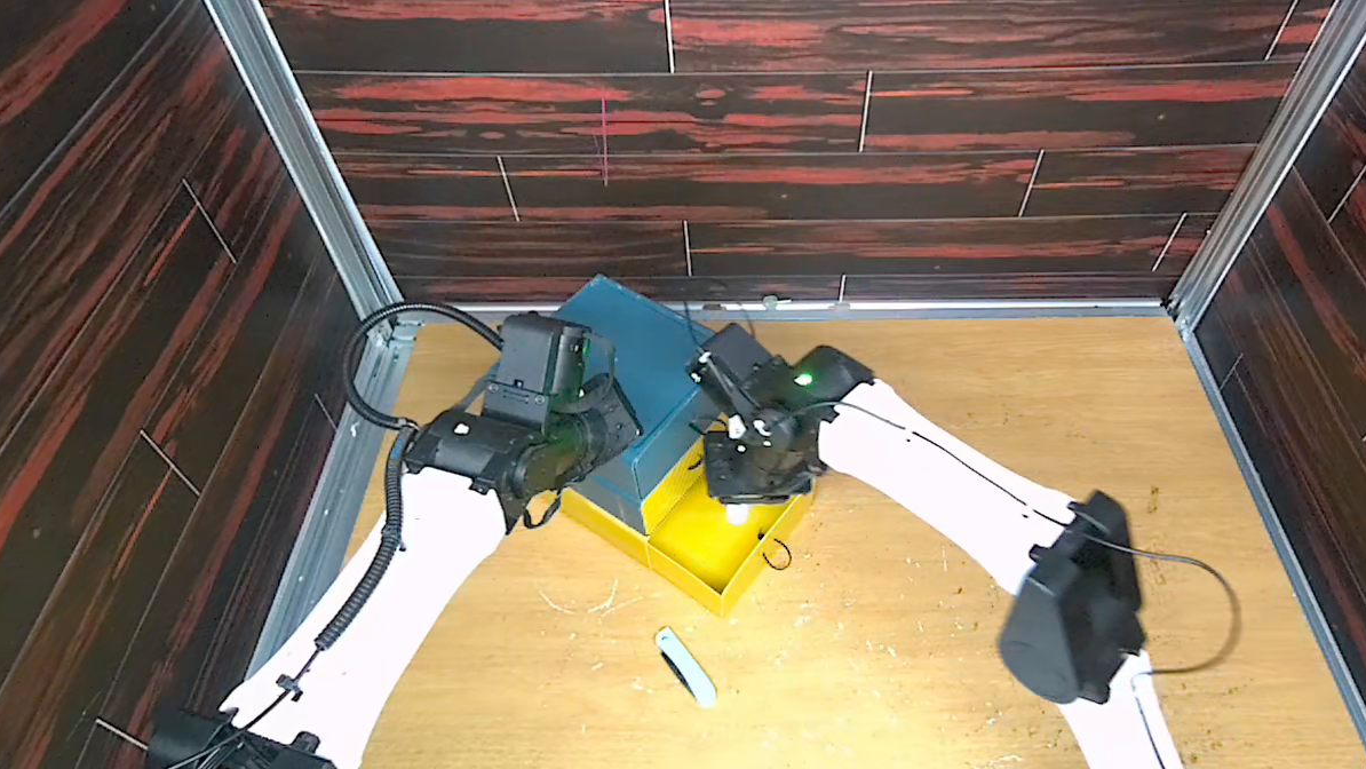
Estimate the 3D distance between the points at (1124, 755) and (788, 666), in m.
0.379
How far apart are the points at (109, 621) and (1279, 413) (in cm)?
127.9
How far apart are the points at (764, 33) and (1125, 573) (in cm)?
67.3
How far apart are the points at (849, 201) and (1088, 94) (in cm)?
30.7
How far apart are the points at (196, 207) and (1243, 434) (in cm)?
129.7
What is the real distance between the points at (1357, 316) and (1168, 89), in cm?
32.6
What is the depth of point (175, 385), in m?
0.824
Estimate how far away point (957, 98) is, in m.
0.978
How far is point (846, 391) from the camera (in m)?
0.634
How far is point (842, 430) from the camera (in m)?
0.612
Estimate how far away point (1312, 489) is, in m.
0.996
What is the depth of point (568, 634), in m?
0.931
